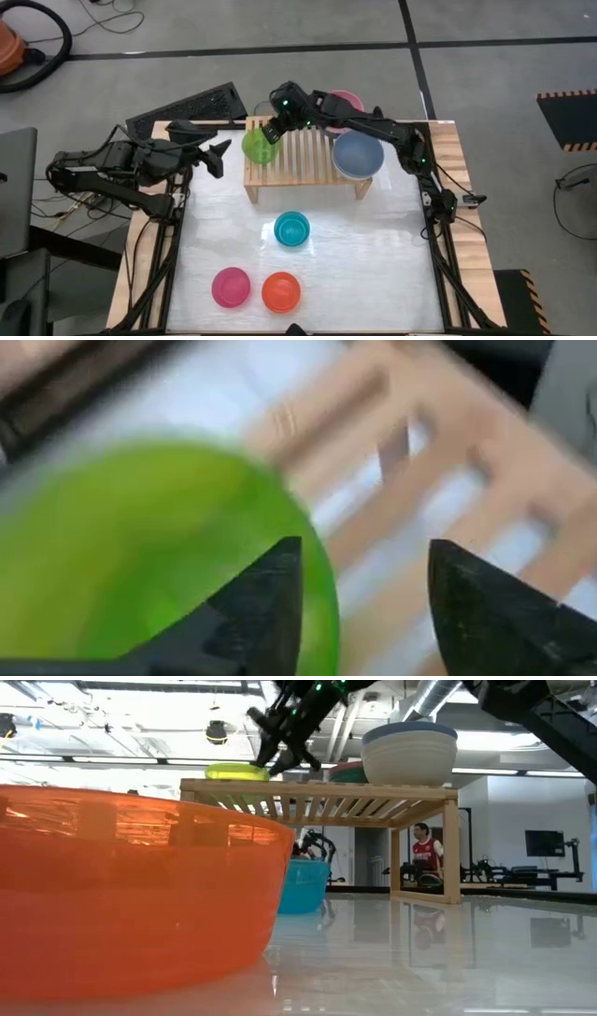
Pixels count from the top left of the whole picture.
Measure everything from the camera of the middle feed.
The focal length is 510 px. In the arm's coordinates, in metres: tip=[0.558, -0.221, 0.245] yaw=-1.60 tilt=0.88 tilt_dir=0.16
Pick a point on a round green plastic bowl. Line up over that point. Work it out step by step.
Round green plastic bowl: pixel (126, 565)
Where the gripper would land: (401, 632)
Error right in the image ≈ -0.073 m
Error up in the image ≈ 0.011 m
Image right, in the arm's axes = (cos(yaw), sin(yaw)) = (cos(-1.60), sin(-1.60)) = (-0.029, -1.000)
Image up, in the arm's axes = (-sin(yaw), cos(yaw)) = (1.000, -0.029)
Move = error right · image right + error up · image up = -0.073 · (-0.029, -1.000) + 0.011 · (1.000, -0.029) = (0.013, 0.073) m
New position = tip + move = (0.558, -0.221) + (0.013, 0.073) = (0.571, -0.148) m
Distance to move = √(0.013² + 0.073²) = 0.074 m
Lined up to begin with (within 0.02 m)? 0.074 ≥ 0.02, so no
